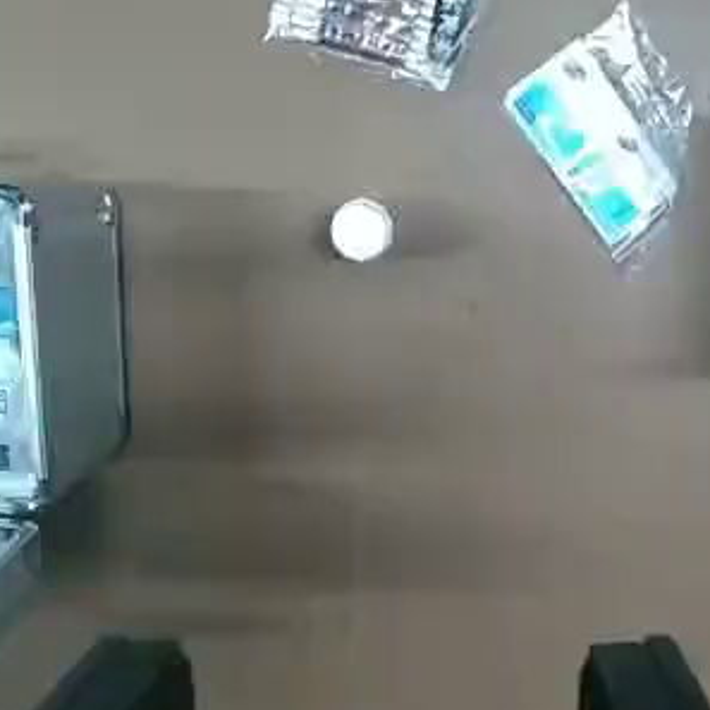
Q1. What's the straight distance from the glove packet at pixel [606, 135] over to the medicine bottle at pixel [359, 230] in millimeters? Roughly is fine.
A1. 154mm

Q2. Edge to edge, how wide is the medicine bottle in millimeters? Roughly is fine.
A2. 32mm

Q3. Does the glove packet at pixel [606, 135] measure less than 200mm from side to side? Write 1 for yes and 0 for no.
A3. 1

Q4. Give the 3D distance separating the table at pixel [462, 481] and the swab packet at pixel [376, 1]. [millimeters] Roughly is fine.
A4. 282mm

Q5. Which of the medical kit and the table is at the greater distance from the camera?
A5. the table

